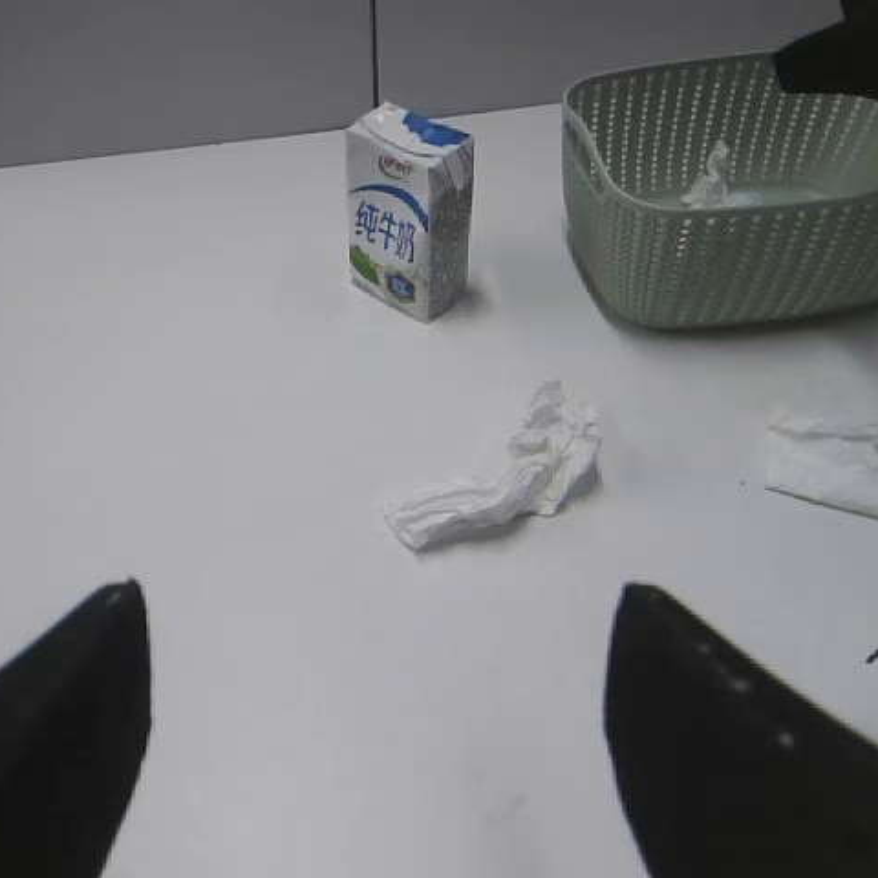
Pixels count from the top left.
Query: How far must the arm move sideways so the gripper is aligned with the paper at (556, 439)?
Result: right: 93 millimeters
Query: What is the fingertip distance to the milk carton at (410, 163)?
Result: 374 millimeters
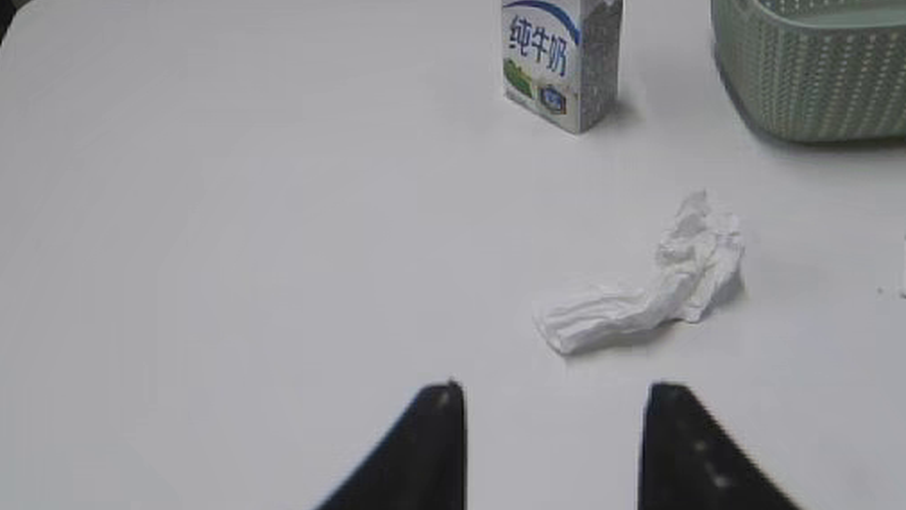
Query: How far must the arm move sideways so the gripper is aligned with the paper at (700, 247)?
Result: right: 80 millimeters
